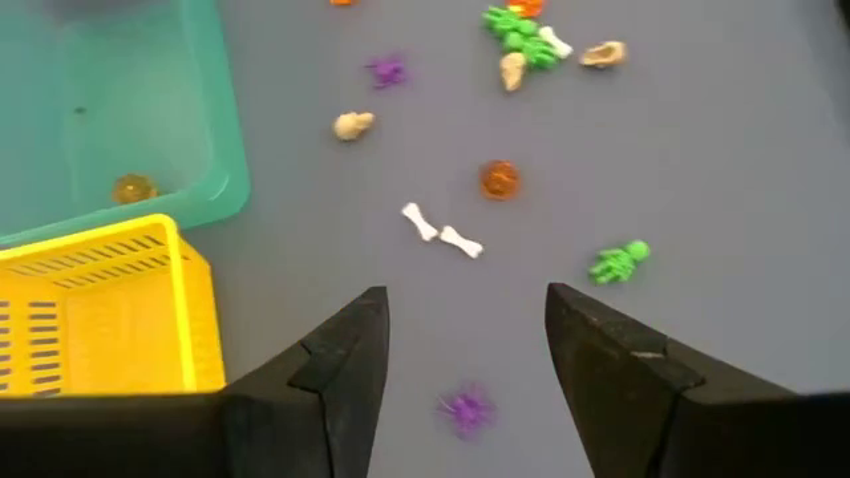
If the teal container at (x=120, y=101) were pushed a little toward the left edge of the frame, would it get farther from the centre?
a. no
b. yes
b
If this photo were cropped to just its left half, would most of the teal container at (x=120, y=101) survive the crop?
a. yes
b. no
a
